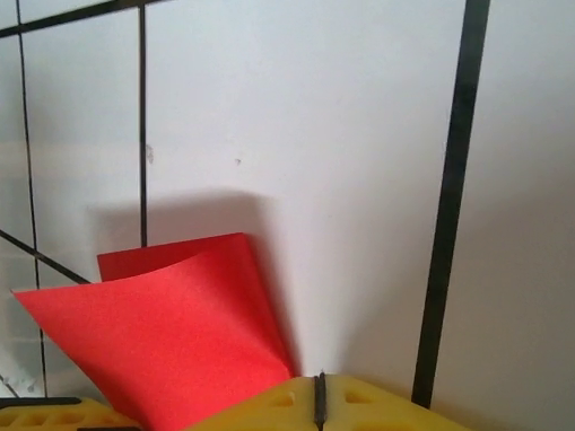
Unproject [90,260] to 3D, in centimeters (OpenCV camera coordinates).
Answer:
(-7.6, 1.7, 17.6)

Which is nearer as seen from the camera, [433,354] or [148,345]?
[433,354]

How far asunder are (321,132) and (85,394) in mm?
170

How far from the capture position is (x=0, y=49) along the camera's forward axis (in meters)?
0.22

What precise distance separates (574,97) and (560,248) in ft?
0.07

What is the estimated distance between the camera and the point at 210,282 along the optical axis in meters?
0.11

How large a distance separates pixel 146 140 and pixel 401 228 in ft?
0.29

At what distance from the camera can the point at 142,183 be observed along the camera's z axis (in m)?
0.14

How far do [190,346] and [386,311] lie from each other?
0.06 m

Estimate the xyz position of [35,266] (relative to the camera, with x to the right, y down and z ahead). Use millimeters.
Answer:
(-122, 25, 220)

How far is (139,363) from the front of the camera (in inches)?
5.36

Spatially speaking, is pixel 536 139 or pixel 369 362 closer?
pixel 536 139

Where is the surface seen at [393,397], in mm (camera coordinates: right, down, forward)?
(19, 33, 77)

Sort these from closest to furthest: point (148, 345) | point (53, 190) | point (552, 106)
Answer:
1. point (552, 106)
2. point (148, 345)
3. point (53, 190)

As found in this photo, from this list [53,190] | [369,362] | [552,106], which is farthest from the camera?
[53,190]

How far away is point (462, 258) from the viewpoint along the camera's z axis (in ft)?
0.24

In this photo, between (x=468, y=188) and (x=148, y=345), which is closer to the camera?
(x=468, y=188)

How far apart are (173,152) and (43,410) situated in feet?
0.38

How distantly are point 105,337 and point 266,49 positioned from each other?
96 mm

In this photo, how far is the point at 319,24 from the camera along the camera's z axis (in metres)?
0.09

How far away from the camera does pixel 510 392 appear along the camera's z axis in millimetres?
71

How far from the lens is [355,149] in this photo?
0.09 meters

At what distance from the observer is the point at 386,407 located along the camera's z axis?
72 mm
